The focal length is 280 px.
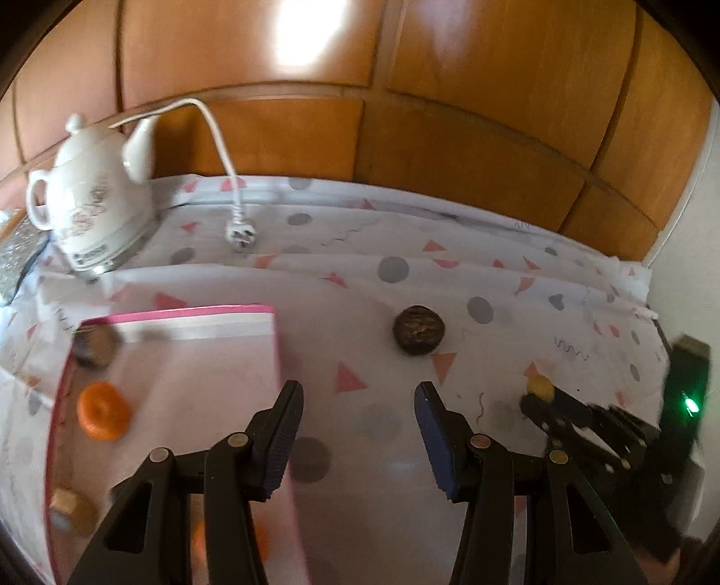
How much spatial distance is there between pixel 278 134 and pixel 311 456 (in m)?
0.357

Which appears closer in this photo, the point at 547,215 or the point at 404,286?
the point at 404,286

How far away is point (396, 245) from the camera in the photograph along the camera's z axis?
30.2cm

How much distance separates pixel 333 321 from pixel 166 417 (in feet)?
0.490

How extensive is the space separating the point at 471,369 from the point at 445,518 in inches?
4.93

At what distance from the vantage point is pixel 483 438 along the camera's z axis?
75 millimetres

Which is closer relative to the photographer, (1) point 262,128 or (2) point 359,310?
(2) point 359,310

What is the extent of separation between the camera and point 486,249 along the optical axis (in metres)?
0.330

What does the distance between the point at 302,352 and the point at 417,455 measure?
11.0 centimetres

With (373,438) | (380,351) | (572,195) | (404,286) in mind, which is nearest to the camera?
(373,438)

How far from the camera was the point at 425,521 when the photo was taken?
13.4cm

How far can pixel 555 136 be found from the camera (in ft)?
0.876

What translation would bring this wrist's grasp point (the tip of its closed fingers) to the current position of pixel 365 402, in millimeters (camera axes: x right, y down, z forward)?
(5, 27, 53)

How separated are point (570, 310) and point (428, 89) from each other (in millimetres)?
340

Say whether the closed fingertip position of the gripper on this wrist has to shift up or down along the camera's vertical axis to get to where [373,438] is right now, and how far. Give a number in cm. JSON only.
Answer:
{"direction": "down", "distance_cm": 4.8}

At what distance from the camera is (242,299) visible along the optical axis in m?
0.216

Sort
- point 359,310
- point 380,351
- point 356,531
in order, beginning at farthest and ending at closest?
point 359,310 > point 380,351 > point 356,531

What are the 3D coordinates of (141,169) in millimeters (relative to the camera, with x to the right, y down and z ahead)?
(-243, -161, 208)

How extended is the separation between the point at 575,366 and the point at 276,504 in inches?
12.64

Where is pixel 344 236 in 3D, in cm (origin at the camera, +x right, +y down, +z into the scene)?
(-1.5, -8.4, 29.8)

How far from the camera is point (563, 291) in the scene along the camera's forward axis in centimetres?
28.9

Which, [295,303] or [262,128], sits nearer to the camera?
[295,303]

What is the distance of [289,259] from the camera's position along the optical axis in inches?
9.73

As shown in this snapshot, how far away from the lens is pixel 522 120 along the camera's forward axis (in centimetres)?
26.0

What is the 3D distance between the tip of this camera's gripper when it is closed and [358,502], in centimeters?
8.0

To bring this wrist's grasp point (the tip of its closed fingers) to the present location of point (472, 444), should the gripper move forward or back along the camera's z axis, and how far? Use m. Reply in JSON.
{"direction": "back", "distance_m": 0.058}

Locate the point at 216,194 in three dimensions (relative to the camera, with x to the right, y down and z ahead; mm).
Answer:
(-185, -155, 304)
